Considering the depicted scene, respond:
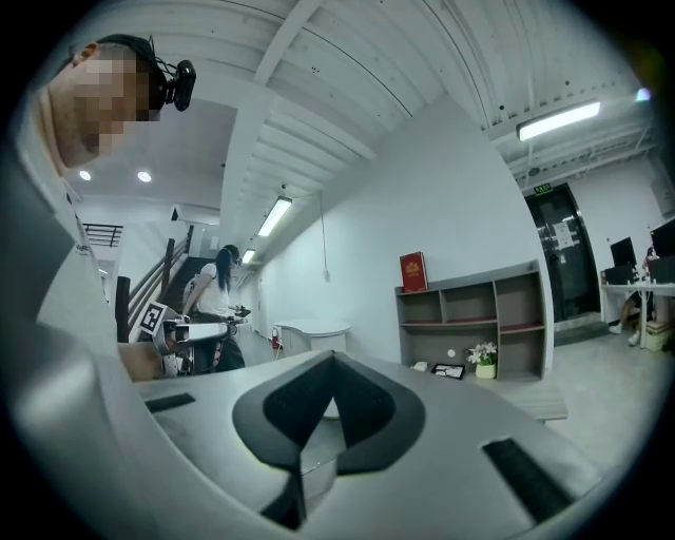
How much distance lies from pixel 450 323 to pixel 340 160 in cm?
191.3

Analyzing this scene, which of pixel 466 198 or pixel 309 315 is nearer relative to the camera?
pixel 466 198

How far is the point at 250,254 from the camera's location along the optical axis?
3.362 metres

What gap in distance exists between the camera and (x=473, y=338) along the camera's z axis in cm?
73.4

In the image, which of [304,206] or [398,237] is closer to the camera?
[398,237]

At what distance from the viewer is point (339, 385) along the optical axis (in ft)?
0.308

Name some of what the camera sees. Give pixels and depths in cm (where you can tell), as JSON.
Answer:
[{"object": "book", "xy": [412, 271], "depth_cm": 104.0}, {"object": "shelf", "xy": [524, 276]}]

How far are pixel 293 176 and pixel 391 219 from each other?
139.3 cm

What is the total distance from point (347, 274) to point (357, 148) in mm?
1277

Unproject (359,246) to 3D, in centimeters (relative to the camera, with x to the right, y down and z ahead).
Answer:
(20.5, -21.8, 153.7)

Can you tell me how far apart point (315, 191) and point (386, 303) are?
1.818 metres

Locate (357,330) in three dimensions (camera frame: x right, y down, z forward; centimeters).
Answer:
(18.2, 60.2, 147.7)

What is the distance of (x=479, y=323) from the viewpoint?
674mm

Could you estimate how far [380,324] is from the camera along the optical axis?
4.202ft

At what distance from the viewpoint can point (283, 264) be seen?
9.516 ft

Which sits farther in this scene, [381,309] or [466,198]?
[381,309]

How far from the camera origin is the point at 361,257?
4.943 feet

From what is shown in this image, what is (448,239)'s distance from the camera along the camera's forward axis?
913 millimetres
